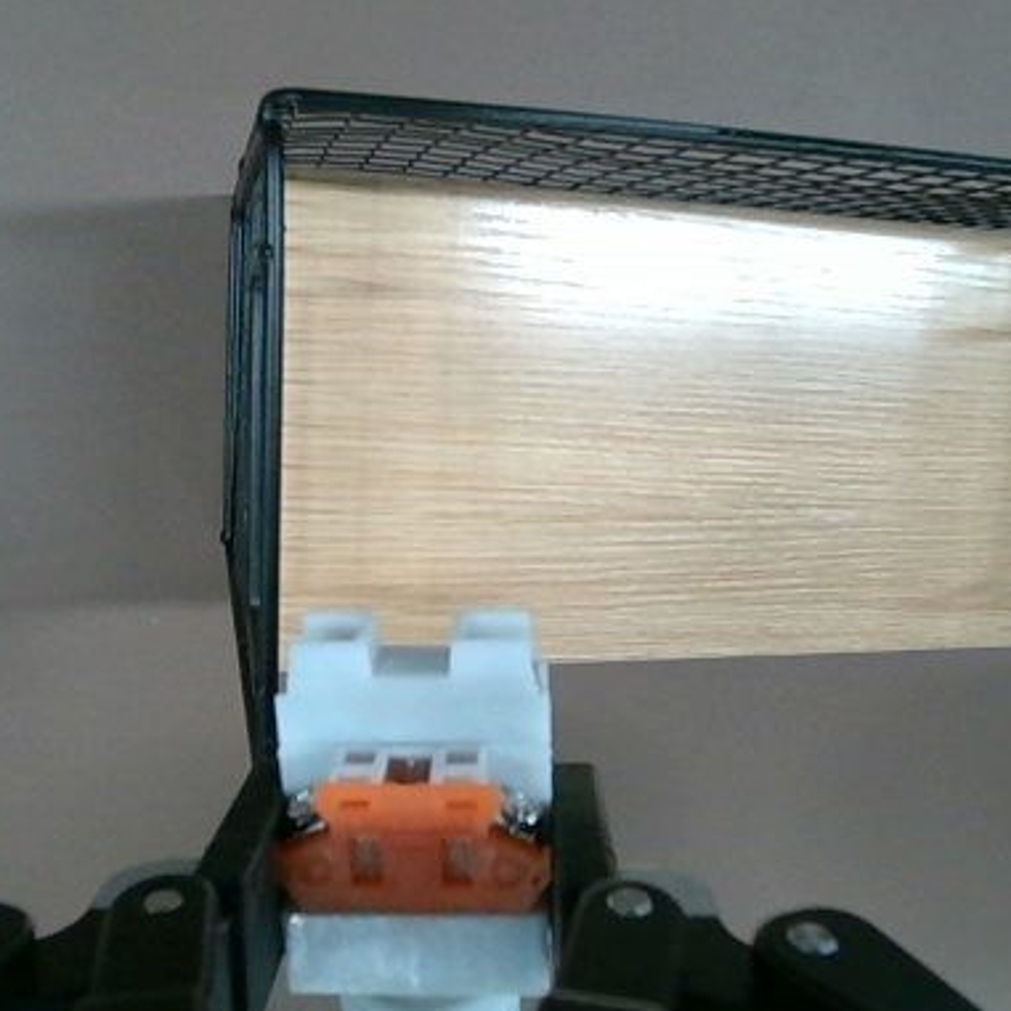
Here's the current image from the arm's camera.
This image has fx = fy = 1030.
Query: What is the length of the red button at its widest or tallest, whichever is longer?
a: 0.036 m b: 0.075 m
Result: a
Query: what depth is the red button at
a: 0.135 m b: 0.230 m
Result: a
